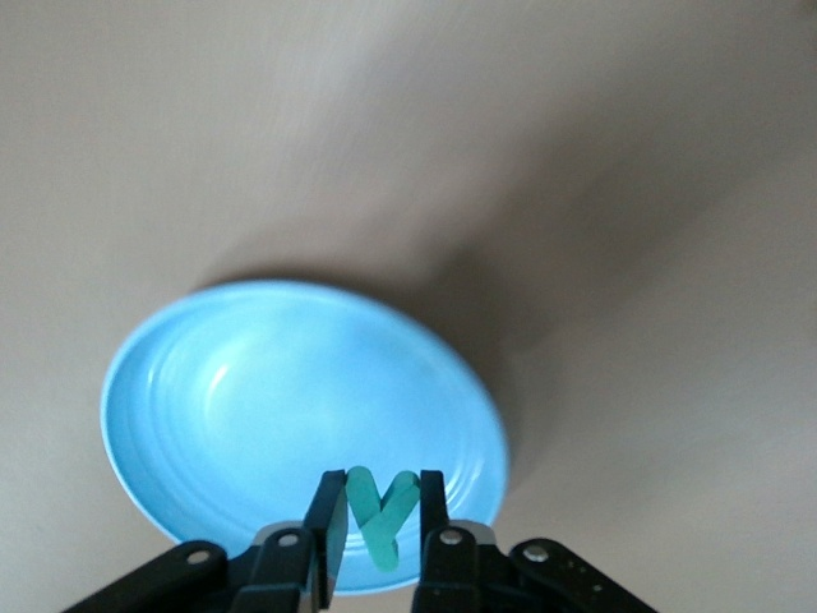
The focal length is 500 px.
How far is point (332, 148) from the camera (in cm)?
19.9
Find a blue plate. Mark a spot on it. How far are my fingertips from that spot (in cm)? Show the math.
Where the fingertips would meet: pixel (381, 499), depth ≈ 16.4 cm
Blue plate: pixel (259, 386), depth ≈ 24.7 cm
Forward = object depth - fingertip depth = 24.7 - 16.4 = 8.3 cm
Right of the fingertips ≈ -6.6 cm
Down from the fingertips ≈ -2.5 cm
Distance = √(forward² + right² + down²) = √(8.3² + (-6.6)² + (-2.5)²) = 10.9 cm
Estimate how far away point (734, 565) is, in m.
0.289
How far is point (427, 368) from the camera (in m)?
0.226
